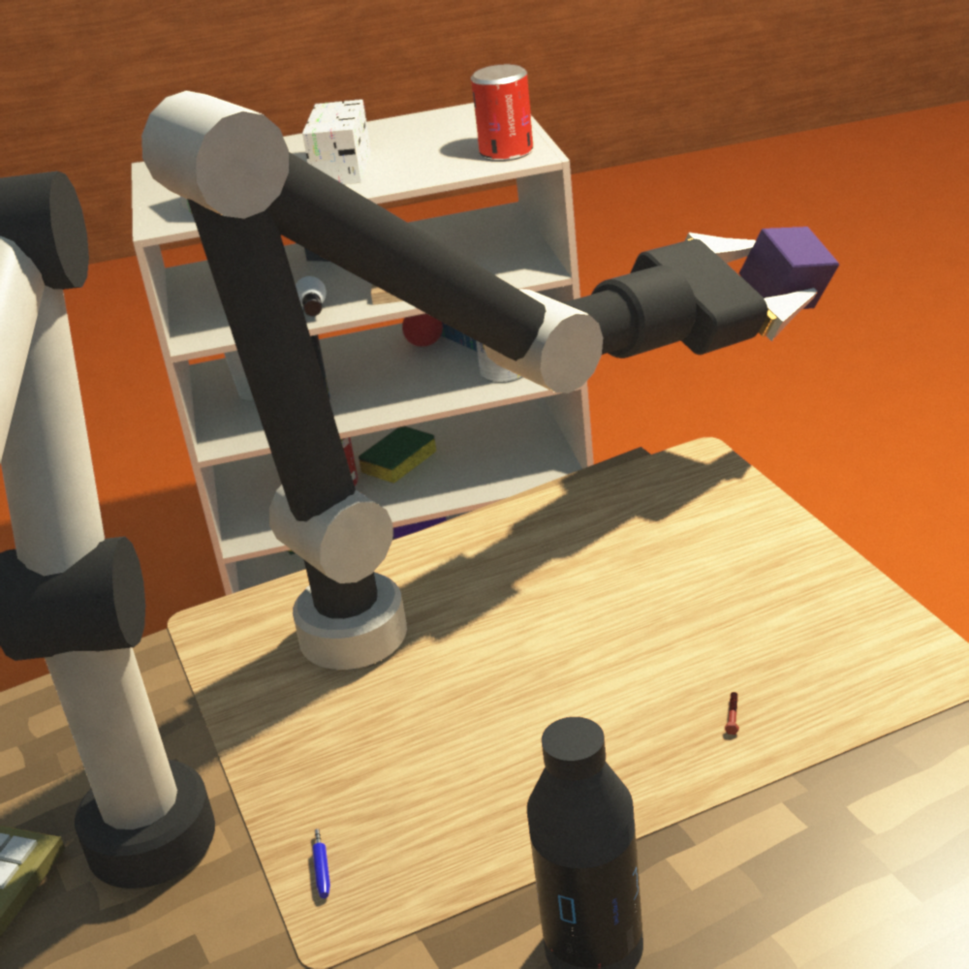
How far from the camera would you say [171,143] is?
2.480ft

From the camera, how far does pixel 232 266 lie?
0.795 metres

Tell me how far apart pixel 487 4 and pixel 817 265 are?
2.984 m

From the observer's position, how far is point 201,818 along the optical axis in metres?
0.815

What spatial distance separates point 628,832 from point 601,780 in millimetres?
34

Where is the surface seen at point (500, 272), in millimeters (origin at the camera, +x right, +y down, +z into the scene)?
(23, -299, 1981)

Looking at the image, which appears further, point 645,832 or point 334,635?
point 334,635

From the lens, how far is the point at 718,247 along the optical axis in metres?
1.118

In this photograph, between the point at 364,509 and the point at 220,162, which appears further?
the point at 364,509

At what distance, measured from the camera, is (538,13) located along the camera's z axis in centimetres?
389.8

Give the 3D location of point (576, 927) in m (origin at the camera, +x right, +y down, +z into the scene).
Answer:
(0.046, 0.221, 0.697)

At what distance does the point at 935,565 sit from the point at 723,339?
4.927ft

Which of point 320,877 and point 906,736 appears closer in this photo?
point 320,877

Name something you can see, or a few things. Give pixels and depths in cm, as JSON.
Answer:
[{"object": "block", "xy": [789, 264], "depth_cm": 110.5}, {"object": "bottle", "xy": [584, 853], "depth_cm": 66.7}]

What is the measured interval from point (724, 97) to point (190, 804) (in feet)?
12.113

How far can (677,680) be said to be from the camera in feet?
2.981

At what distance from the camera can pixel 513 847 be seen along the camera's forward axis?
80.4cm

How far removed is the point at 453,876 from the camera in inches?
31.14
